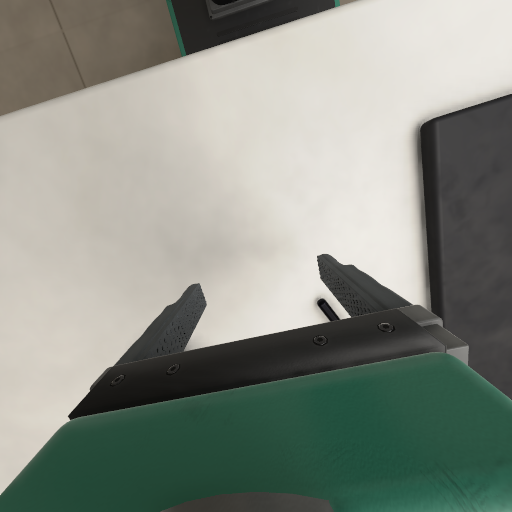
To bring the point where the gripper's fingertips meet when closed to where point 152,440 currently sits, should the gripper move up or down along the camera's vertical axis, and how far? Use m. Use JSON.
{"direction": "down", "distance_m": 0.019}

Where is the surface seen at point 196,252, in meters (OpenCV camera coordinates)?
(-0.075, -0.004, 0.247)

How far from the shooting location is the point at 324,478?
0.107 feet

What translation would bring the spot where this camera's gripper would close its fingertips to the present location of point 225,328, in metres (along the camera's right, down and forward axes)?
(-0.047, 0.079, 0.092)

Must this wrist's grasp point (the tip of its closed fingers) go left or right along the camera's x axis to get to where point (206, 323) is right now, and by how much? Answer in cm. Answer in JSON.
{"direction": "left", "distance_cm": 7.3}

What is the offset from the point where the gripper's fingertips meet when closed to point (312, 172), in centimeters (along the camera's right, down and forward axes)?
(6.0, -11.8, 3.7)

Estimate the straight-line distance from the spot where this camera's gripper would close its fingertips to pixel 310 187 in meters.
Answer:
0.125

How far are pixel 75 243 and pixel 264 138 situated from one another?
26.3 centimetres

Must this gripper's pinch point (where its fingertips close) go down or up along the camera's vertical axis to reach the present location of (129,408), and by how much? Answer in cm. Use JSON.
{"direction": "down", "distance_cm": 2.0}

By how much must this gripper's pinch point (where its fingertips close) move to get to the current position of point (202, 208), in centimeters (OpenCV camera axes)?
(-6.7, -8.0, 4.9)

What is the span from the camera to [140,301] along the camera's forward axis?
0.266m

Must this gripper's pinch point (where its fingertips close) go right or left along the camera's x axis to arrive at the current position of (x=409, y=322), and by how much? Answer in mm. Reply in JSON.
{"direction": "right", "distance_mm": 44}

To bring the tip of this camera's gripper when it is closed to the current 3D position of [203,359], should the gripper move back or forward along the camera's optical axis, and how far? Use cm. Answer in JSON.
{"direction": "back", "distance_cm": 11.6}

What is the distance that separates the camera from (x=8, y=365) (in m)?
0.297

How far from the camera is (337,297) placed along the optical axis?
0.466 feet

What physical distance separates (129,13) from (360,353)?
1.282 metres

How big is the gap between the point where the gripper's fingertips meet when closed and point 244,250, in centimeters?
7.1

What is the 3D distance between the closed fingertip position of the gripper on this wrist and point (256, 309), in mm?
97

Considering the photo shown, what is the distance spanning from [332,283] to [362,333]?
0.282ft

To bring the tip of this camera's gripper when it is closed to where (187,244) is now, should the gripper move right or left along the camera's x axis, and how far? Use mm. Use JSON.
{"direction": "left", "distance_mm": 89}
